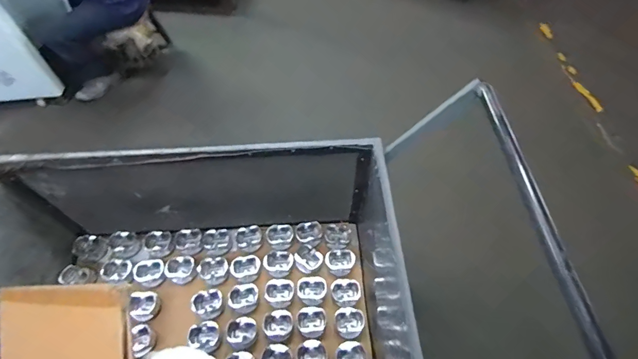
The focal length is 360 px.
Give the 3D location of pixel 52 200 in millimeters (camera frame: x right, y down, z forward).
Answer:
(-842, 68, 1140)

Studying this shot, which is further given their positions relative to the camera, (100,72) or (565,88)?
(565,88)

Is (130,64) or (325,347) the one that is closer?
(325,347)

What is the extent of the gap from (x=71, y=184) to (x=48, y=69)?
1.32 m

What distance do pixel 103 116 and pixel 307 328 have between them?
5.708ft

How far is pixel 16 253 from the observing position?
3.519 feet

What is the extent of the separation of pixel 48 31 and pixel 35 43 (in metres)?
0.10

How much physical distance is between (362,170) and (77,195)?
91.2 centimetres

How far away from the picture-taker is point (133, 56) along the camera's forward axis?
6.888 ft

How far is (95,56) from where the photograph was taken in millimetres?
2009

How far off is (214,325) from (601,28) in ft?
8.44

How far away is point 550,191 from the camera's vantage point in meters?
2.29

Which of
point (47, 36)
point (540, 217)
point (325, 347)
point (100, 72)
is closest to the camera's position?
point (540, 217)

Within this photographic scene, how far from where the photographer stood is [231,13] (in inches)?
96.87

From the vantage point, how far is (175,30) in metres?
2.41

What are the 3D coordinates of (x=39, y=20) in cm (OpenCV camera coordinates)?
(-139.8, -79.3, 180.2)

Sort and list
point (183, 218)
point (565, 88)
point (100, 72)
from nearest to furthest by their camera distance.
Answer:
point (183, 218)
point (100, 72)
point (565, 88)

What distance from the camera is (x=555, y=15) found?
7.431 feet

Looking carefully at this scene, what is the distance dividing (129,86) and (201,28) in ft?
2.10

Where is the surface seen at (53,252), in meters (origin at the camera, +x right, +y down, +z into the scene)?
(-0.864, 0.237, 1.172)

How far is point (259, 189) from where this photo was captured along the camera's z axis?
123.8cm

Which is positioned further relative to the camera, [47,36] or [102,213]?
[47,36]

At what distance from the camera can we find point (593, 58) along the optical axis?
6.858 ft
